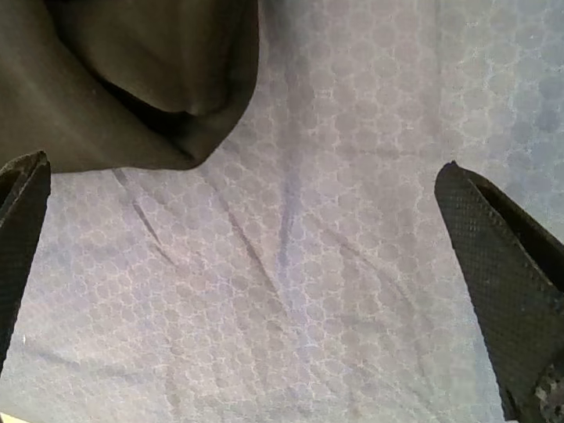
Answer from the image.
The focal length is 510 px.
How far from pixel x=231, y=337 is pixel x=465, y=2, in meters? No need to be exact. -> approx. 0.16 meters
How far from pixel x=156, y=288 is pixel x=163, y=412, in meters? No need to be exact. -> approx. 0.07 meters
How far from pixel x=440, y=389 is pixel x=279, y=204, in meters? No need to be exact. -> approx. 0.09 meters
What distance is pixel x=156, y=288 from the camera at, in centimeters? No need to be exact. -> approx. 23 centimeters
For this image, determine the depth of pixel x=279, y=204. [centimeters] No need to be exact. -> approx. 20 centimeters
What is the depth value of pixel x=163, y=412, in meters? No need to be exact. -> approx. 0.26 meters
